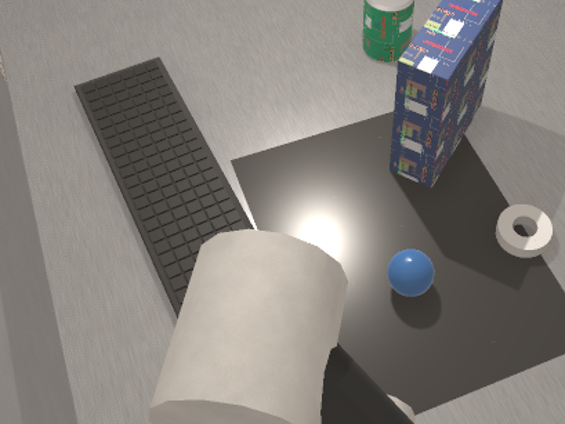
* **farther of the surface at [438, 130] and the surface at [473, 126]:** The surface at [473, 126].
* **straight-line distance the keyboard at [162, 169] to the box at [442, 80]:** 40 centimeters.
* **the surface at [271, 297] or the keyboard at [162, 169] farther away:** The keyboard at [162, 169].
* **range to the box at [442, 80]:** 87 centimeters.
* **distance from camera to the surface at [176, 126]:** 111 centimeters.
